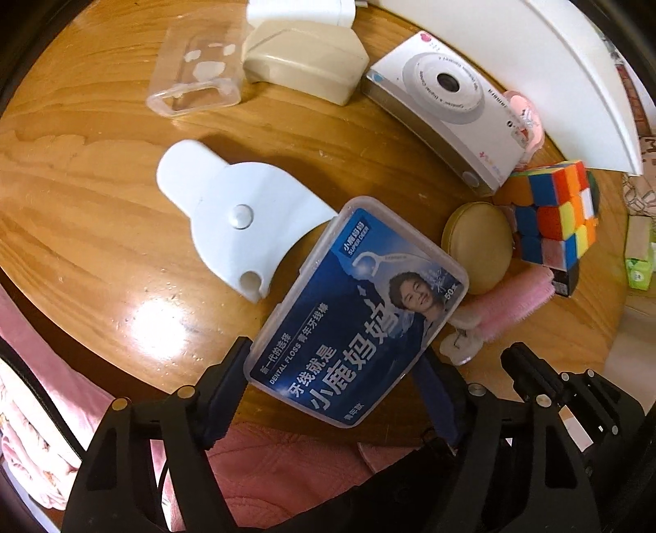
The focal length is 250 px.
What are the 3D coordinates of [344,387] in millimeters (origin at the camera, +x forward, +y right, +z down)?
(96, 6, 46)

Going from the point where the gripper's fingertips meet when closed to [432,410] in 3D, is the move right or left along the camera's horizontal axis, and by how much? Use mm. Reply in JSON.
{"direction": "right", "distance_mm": 39}

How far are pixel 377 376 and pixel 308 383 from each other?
28 mm

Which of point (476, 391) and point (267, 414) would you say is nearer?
point (476, 391)

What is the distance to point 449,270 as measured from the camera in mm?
91

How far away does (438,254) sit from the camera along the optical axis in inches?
3.54

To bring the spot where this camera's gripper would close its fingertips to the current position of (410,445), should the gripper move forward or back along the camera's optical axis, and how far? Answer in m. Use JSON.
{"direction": "forward", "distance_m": 0.024}

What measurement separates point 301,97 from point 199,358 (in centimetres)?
13.9

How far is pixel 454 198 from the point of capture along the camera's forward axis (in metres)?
0.115

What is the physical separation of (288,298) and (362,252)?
0.103 ft

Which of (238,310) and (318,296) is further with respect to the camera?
(238,310)

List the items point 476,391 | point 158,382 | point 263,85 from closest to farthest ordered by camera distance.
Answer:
point 476,391 < point 263,85 < point 158,382

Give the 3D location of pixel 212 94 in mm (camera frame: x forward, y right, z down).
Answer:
(88, -55, -85)

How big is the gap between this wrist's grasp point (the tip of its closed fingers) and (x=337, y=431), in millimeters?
68

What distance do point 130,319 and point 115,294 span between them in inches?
0.64

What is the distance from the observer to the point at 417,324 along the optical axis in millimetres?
93

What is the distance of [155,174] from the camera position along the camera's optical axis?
9.2 cm

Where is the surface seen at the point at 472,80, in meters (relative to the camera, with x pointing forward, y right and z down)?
(0.076, 0.067, -0.090)

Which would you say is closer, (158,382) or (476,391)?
(476,391)

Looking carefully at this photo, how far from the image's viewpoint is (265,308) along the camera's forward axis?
11.4 centimetres

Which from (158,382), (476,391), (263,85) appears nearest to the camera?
(476,391)

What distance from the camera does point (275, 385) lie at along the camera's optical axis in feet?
0.316

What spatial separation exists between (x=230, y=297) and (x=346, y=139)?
90 millimetres

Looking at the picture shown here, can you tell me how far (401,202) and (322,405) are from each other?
0.322ft

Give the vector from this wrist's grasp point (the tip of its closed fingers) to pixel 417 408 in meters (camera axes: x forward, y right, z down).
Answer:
(0.014, 0.060, 0.055)

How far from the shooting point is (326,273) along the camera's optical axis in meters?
0.089

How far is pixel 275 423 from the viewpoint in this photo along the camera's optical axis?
0.434ft
